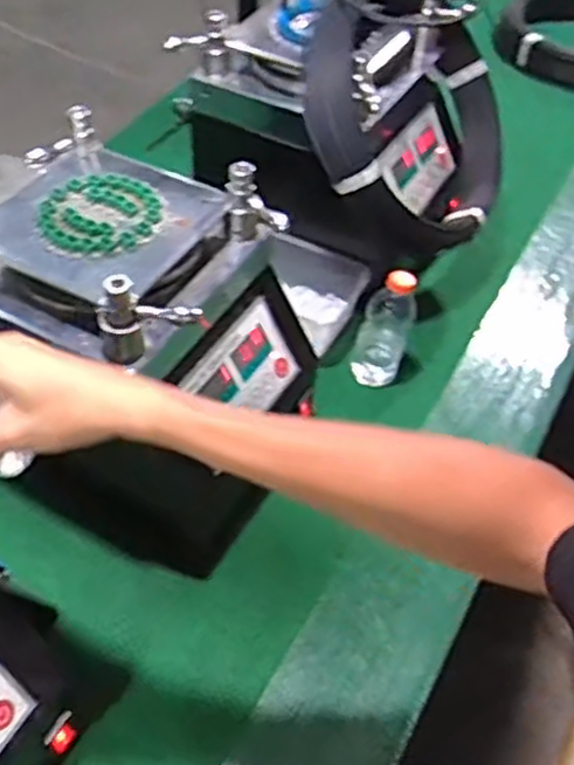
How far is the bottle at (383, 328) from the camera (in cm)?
85.6
